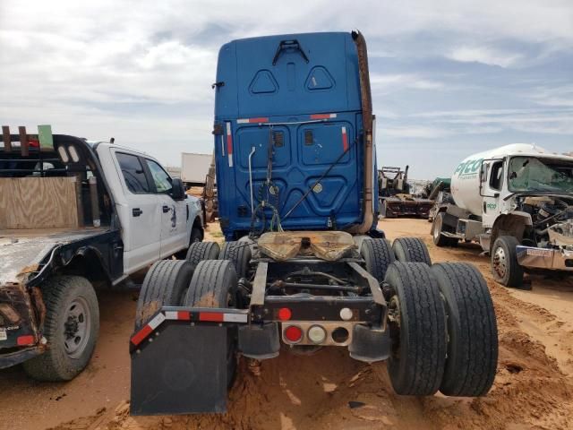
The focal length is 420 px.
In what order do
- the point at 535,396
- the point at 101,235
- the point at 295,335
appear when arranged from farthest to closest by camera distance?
the point at 101,235, the point at 535,396, the point at 295,335

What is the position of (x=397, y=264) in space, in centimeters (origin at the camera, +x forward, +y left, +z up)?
(314, -83, -37)

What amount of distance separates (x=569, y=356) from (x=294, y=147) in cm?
380

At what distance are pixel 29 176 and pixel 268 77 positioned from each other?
10.2 feet

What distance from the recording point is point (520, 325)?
17.2 ft

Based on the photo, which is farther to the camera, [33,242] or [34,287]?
[33,242]

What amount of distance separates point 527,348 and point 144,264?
449cm

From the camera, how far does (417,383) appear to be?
2770 millimetres

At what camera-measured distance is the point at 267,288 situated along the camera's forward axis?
335 cm

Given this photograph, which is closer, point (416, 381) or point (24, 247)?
point (416, 381)

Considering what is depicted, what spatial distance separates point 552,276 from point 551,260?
157cm

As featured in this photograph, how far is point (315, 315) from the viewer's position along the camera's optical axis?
8.58ft

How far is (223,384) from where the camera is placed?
103 inches

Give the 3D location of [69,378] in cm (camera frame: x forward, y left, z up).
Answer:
(354, 183, -138)

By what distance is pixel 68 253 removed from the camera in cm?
359

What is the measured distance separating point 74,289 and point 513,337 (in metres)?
4.55

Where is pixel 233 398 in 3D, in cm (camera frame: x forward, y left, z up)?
(318, 40, -139)

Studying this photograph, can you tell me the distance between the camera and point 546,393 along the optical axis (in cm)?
337

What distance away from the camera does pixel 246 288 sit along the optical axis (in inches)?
143

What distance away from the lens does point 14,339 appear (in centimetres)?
299

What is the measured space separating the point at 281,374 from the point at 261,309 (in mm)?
1256

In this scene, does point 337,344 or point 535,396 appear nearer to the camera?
point 337,344

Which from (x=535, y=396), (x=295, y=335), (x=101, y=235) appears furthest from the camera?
(x=101, y=235)
